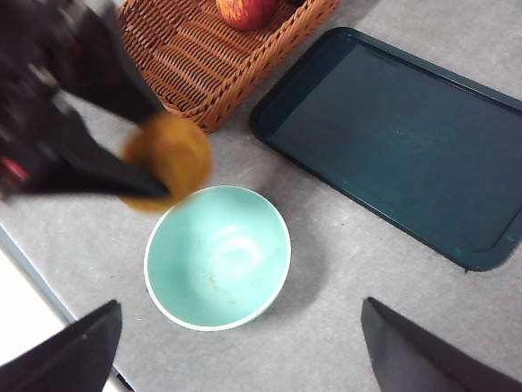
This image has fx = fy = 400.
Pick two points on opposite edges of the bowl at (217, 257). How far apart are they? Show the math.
Physical span ≈ 12.0 cm
Opposite edges: (153, 302), (282, 218)
Span in pixels = √((282 − 153)² + (302 − 218)²) = 154 px
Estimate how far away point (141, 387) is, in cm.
34.3
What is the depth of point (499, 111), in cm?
37.2
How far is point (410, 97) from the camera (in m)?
0.398
